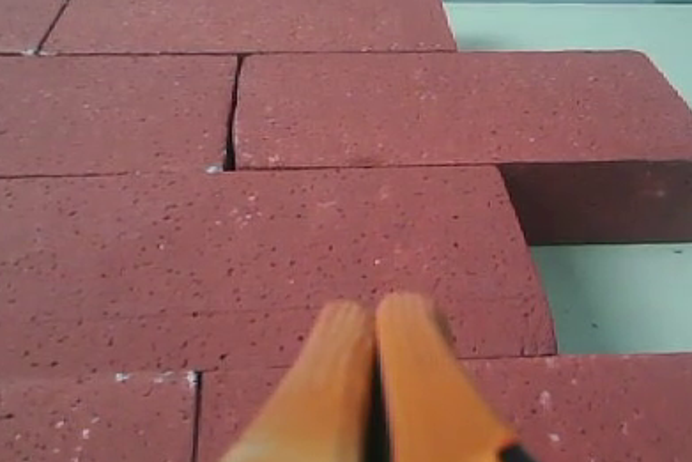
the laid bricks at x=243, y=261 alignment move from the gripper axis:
left by 5.1 centimeters; down by 9.3 centimeters
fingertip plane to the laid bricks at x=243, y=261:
19.9 centimeters
